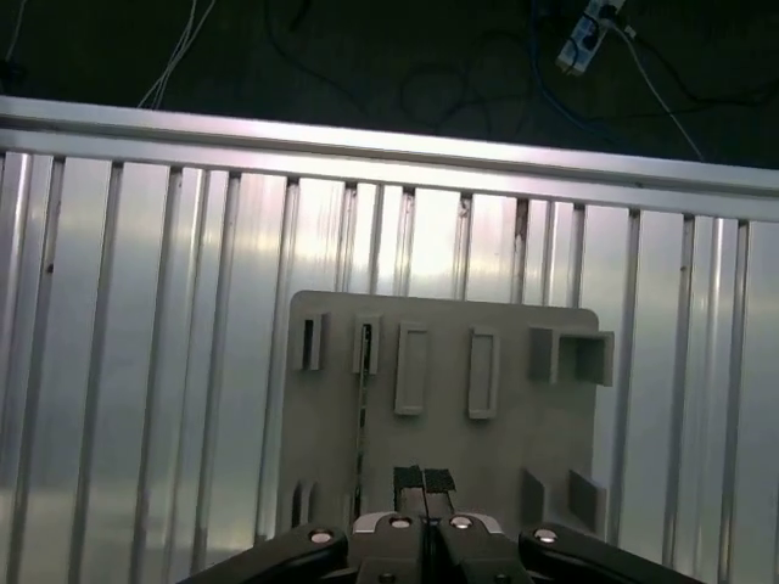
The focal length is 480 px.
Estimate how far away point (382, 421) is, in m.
0.316
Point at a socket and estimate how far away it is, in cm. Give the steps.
Position in the image: (575, 57)
Endpoints: (576, 25), (601, 40)
Size in pixels = √((601 - 576)² + (40 - 25)²) = 29 px
Physical size ≈ 7.3 cm
Distance = focal length × physical size / size in pixels = 480 × 7.3 / 29 = 120.8 cm
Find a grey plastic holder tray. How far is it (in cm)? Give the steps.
Position in the image: (480, 388)
Endpoints: (284, 410), (592, 426)
Size in pixels = √((592 - 284)² + (426 - 410)²) = 308 px
Physical size ≈ 20.4 cm
Distance = focal length × physical size / size in pixels = 480 × 20.4 / 308 = 31.8 cm
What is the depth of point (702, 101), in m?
1.227
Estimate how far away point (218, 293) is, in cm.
32.7
